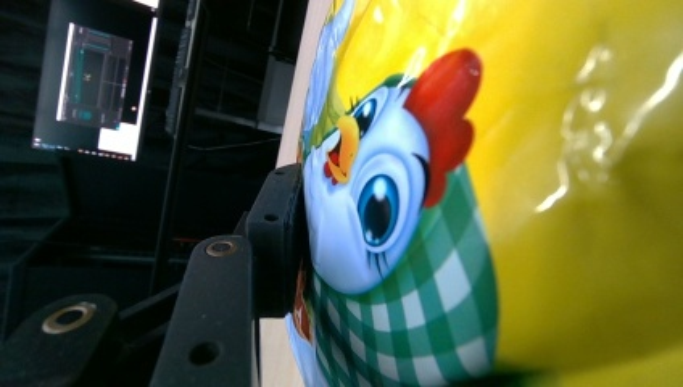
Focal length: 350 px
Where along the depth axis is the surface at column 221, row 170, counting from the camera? Looks like 186.2 cm.
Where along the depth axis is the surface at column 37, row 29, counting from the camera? Looks like 164.1 cm.
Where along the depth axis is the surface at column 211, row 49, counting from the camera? Looks like 177.3 cm.
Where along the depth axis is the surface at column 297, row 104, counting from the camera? Looks like 48.3 cm.
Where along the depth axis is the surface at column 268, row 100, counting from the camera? Looks like 166.9 cm.
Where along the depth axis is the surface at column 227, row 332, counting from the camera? Looks like 6.1 cm.
